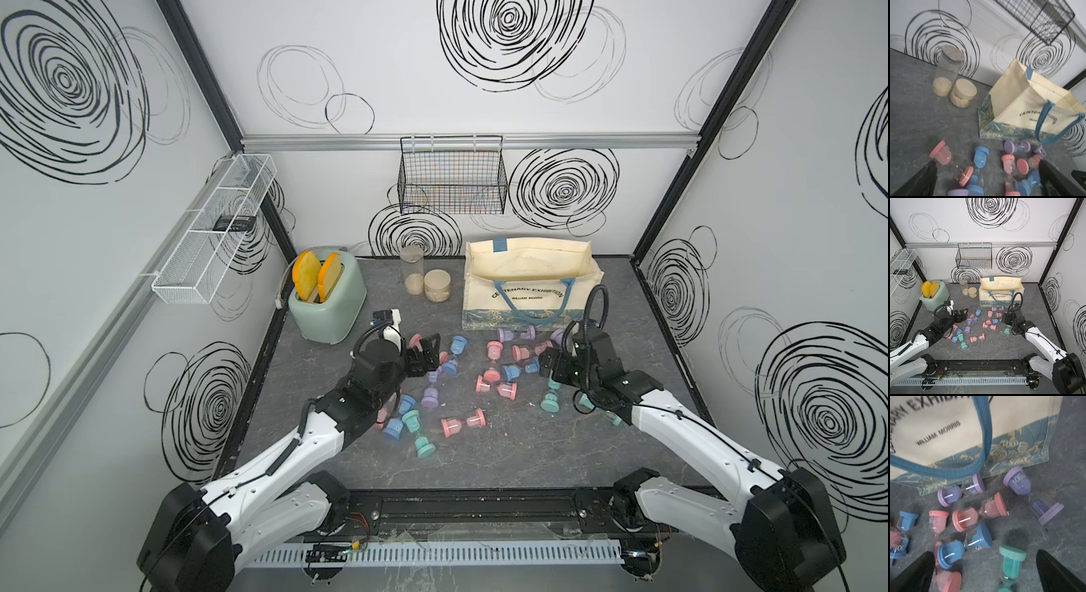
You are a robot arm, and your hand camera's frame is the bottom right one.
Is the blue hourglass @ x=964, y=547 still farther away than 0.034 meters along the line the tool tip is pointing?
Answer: Yes
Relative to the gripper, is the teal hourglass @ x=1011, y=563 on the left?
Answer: No
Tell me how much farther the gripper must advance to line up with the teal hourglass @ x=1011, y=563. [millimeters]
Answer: ~43 millimeters
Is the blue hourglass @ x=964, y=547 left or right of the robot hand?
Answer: Left
